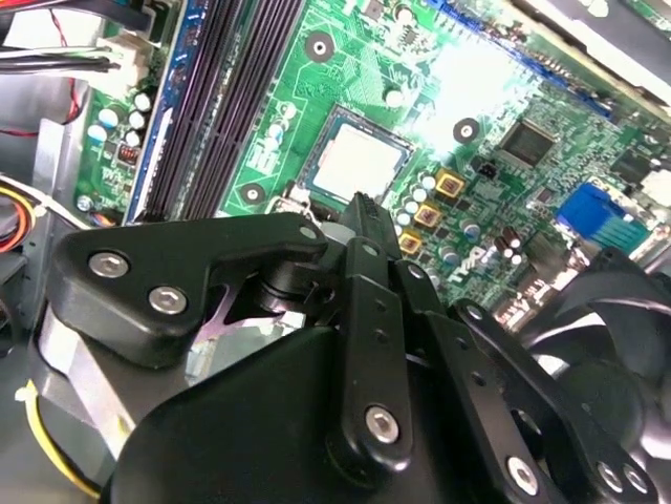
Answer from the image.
How far back from the lens is the cpu located at <356, 162>?
Answer:
about 0.191 m
How far back from the lens is the black fan located at <613, 348>?
Answer:
about 0.157 m
How far back from the lens is the point at <351, 343>?
Answer:
about 0.078 m
